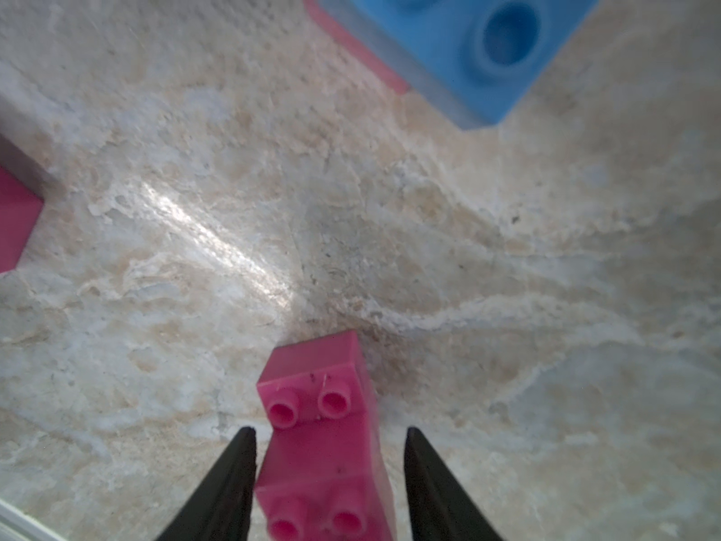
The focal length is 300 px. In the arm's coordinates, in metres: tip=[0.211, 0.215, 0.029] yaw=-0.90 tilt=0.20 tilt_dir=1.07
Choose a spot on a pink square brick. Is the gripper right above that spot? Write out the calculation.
Pink square brick: pixel (322, 485)
Going straight down, the gripper lands at: (336, 444)
Gap right in the image ≈ -0.003 m
Gap up in the image ≈ 0.005 m (as if seen from straight overhead; perspective puts the point's pixel below the landing spot)
Image right, in the arm's axes = (cos(yaw), sin(yaw)) = (cos(-0.90), sin(-0.90)) = (0.622, -0.783)
Image up, in the arm's axes = (-sin(yaw), cos(yaw)) = (0.783, 0.622)
Move = gap right × image right + gap up × image up = -0.003 × (0.622, -0.783) + 0.005 × (0.783, 0.622) = (0.002, 0.005) m
New position = tip + move = (0.211, 0.215) + (0.002, 0.005) = (0.213, 0.220) m
Distance to move = √(0.002² + 0.005²) = 0.005 m
Lined up (within 0.02 m)? 0.005 < 0.02, so yes
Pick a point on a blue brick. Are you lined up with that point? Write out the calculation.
Blue brick: pixel (469, 51)
Going straight down, the gripper lands at: (336, 444)
Gap right in the image ≈ 0.022 m
Gap up in the image ≈ 0.092 m
Image right, in the arm's axes = (cos(yaw), sin(yaw)) = (cos(-0.90), sin(-0.90)) = (0.622, -0.783)
Image up, in the arm's axes = (-sin(yaw), cos(yaw)) = (0.783, 0.622)
Move = gap right × image right + gap up × image up = 0.022 × (0.622, -0.783) + 0.092 × (0.783, 0.622) = (0.086, 0.040) m
New position = tip + move = (0.211, 0.215) + (0.086, 0.040) = (0.297, 0.255) m
Distance to move = √(0.086² + 0.040²) = 0.095 m
Lined up (within 0.02 m)? 0.095 ≥ 0.02, so no
